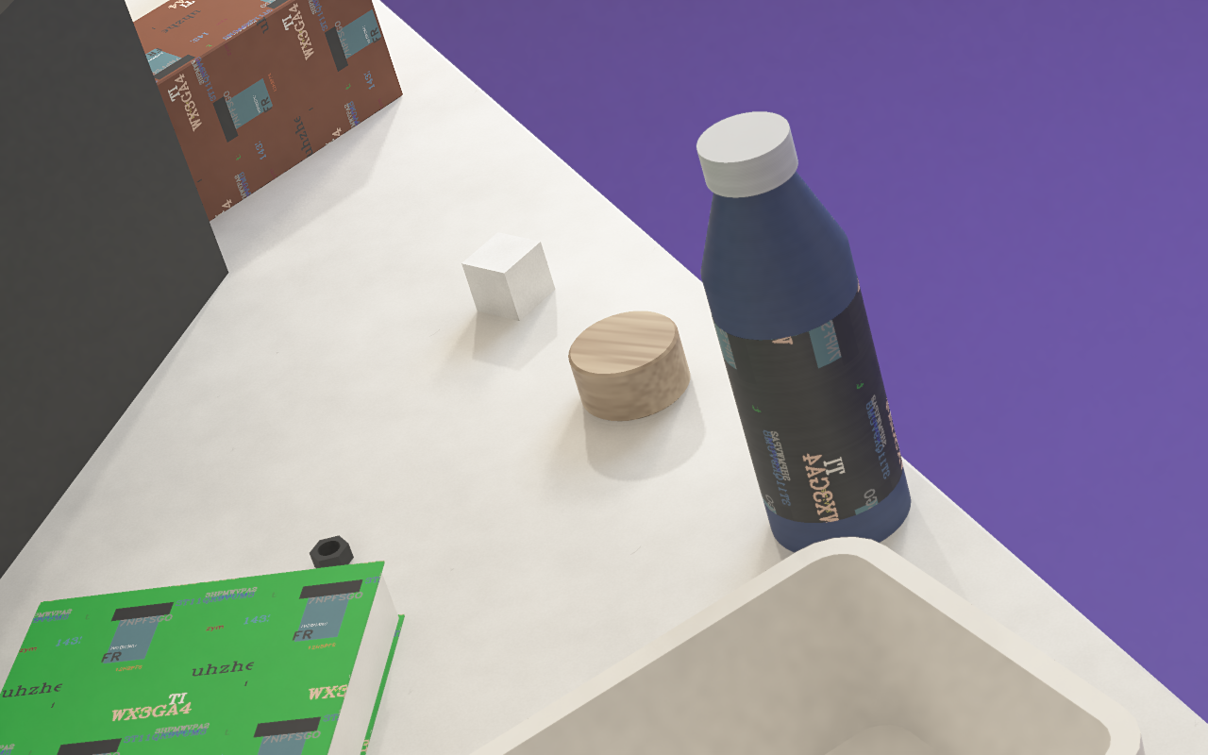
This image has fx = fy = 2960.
1. Estimate the distance that separates the box at pixel (263, 84) and the bottle at pixel (796, 343). [mm] Roughly is fine. Use a full sentence.
The bottle at pixel (796, 343) lies at a distance from the box at pixel (263, 84) of about 427 millimetres.
2. The spot at pixel (1043, 155) farther than the bottle at pixel (796, 343) by, in mm? Roughly is fine. Use a full sentence.
Behind the bottle at pixel (796, 343), at a greater camera distance, sits the spot at pixel (1043, 155), by 1437 millimetres.
3. Looking at this photo, what's the depth of the box at pixel (263, 84), in mm? Roughly is fine. Use a full sentence.
The scene depth at the box at pixel (263, 84) is 1299 millimetres.
4. From the nut at pixel (331, 552), how far is the cylinder at pixel (629, 365), in mm? Roughly is fine. Use a full sentence.
The distance of the nut at pixel (331, 552) from the cylinder at pixel (629, 365) is about 128 millimetres.
5. Tell me which of the spot at pixel (948, 677) and the spot at pixel (83, 429) sits nearer to the lens. Use a full sentence.
Of the spot at pixel (948, 677) and the spot at pixel (83, 429), the one in front from the camera's view is the spot at pixel (948, 677).
6. Would you say the nut at pixel (331, 552) sits under 2000 millimetres away from the camera?
yes
